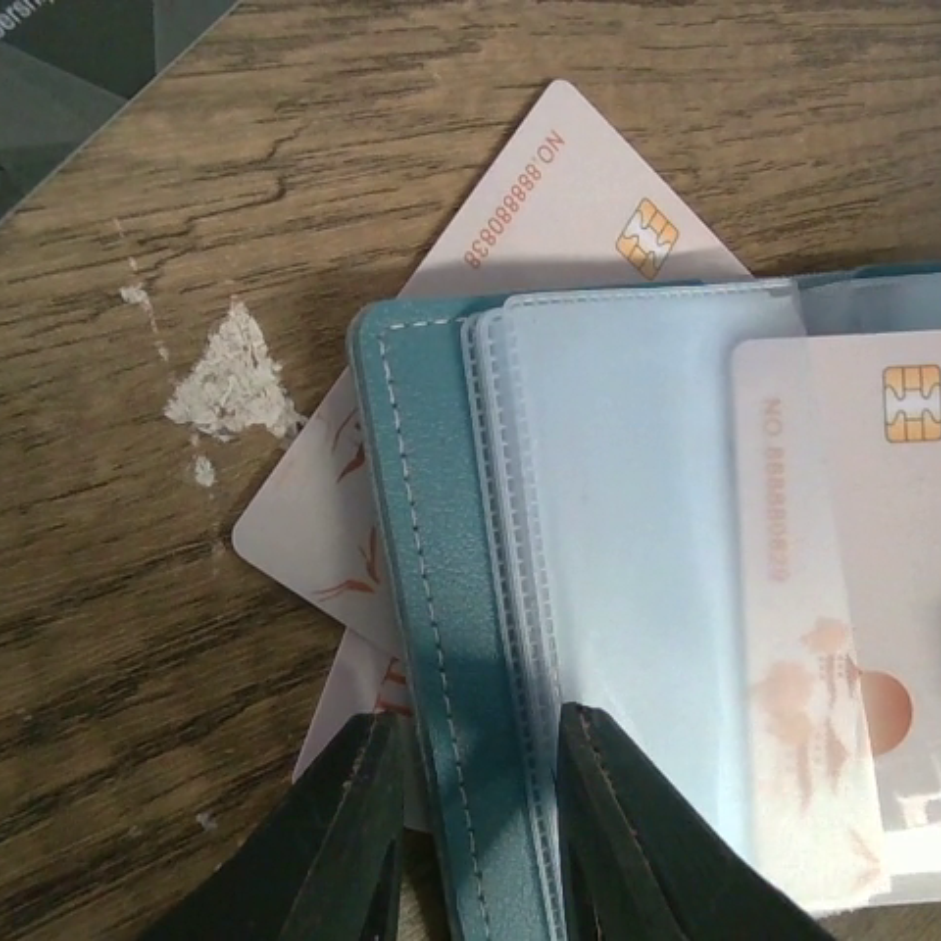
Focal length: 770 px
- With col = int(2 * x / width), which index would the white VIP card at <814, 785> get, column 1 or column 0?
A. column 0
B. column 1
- B
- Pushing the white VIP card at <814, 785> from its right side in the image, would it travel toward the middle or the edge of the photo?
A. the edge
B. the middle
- B
